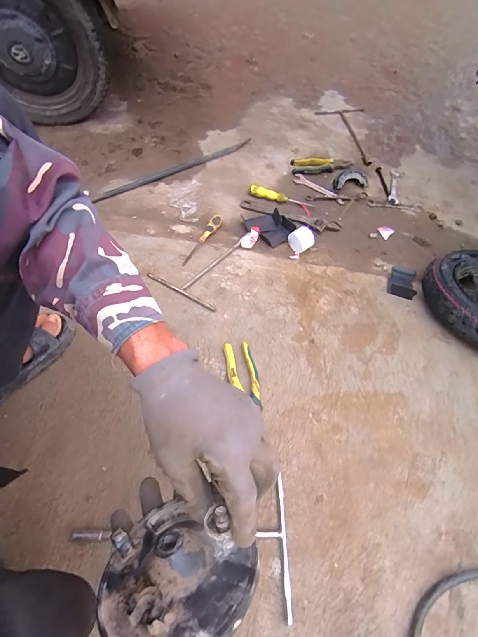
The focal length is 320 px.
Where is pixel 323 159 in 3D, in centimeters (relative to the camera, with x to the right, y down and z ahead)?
(26.4, -49.8, 101.4)

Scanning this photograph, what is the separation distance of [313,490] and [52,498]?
0.388 meters

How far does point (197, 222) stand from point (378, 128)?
718mm

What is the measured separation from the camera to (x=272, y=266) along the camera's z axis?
81.6cm

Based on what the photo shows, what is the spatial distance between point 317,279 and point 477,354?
36.1cm

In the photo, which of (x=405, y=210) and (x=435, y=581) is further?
(x=405, y=210)

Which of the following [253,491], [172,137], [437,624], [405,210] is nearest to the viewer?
[253,491]

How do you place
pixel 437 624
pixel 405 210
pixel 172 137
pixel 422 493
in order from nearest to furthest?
pixel 437 624
pixel 422 493
pixel 405 210
pixel 172 137

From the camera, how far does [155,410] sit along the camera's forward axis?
0.261 meters

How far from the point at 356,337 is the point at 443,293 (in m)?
0.209

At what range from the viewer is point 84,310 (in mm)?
295

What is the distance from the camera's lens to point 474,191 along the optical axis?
97.9 centimetres

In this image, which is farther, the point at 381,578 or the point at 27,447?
the point at 27,447

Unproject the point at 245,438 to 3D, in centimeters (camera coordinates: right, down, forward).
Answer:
(0.5, 9.3, 25.1)

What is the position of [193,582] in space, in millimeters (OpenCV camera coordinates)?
(-34, 199, 244)

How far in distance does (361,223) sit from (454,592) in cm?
80.5

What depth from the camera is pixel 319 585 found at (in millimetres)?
427

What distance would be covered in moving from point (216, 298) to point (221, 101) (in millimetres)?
803

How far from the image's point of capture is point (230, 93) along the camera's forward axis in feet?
3.691

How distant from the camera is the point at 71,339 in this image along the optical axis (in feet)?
2.015

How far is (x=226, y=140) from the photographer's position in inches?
40.91

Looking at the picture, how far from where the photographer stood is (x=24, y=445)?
0.504 meters
